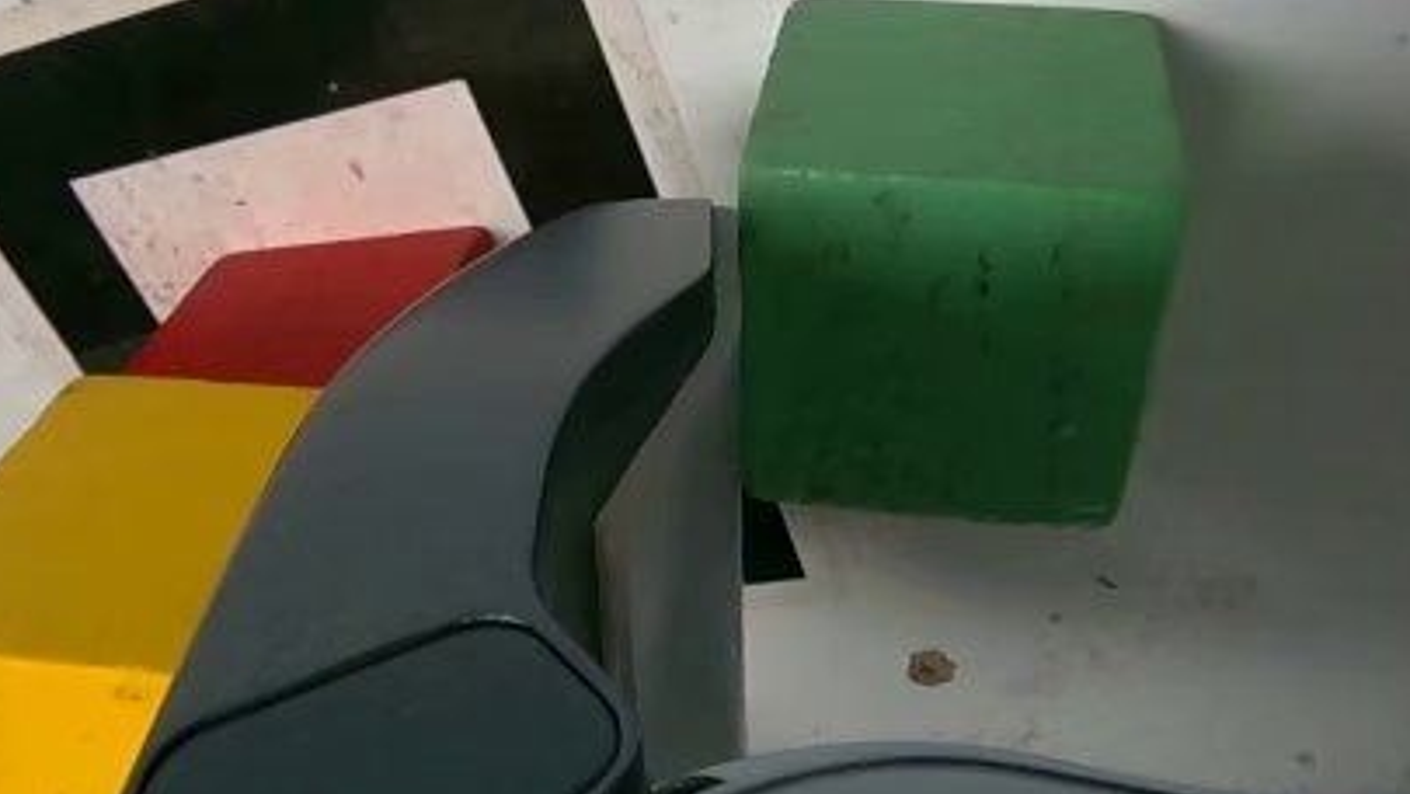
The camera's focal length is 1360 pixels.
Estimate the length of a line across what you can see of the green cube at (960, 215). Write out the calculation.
True size ≈ 5.3 cm
Endpoints: (946, 514), (970, 9)
Size in pixels = √((970 − 946)² + (514 − 9)²) = 506 px
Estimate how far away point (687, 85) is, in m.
0.16
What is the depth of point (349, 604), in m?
0.08
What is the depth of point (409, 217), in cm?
18.1
